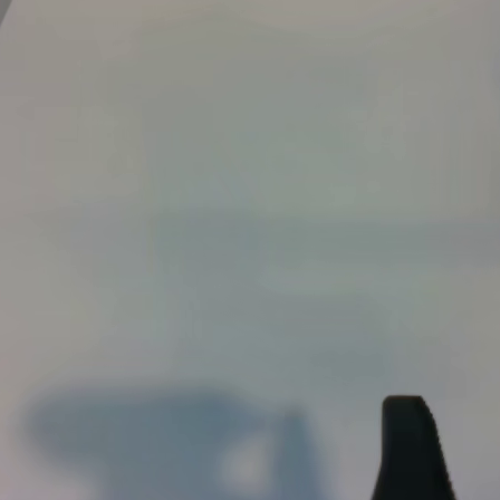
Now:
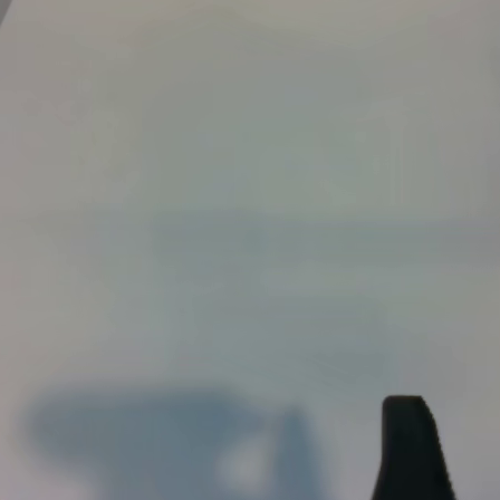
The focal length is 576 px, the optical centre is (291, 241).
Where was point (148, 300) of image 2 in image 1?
[148, 301]
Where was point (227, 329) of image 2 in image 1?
[226, 330]
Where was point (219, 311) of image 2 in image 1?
[218, 312]
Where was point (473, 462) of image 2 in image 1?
[473, 463]
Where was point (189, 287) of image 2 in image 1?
[188, 287]
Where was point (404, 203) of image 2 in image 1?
[404, 204]
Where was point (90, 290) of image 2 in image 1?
[90, 291]
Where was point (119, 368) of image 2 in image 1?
[119, 369]
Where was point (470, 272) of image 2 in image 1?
[469, 273]
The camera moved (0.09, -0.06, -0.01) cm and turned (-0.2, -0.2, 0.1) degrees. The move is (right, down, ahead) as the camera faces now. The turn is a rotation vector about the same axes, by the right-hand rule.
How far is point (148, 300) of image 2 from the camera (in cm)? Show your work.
In image 1: (148, 301)
Lens distortion: small
Corrected for the turn = (148, 301) rotated by (0.2, 0.2, -0.1) degrees = (150, 299)
Disparity in x = 150 − 148 = 2 px, too small to triangulate
Depth ≈ 30.7 cm
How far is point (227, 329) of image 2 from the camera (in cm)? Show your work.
In image 1: (226, 330)
Lens distortion: small
Corrected for the turn = (226, 330) rotated by (0.2, 0.2, -0.1) degrees = (228, 328)
Disparity in x = 228 − 227 = 1 px, too small to triangulate
Depth ≈ 29.8 cm
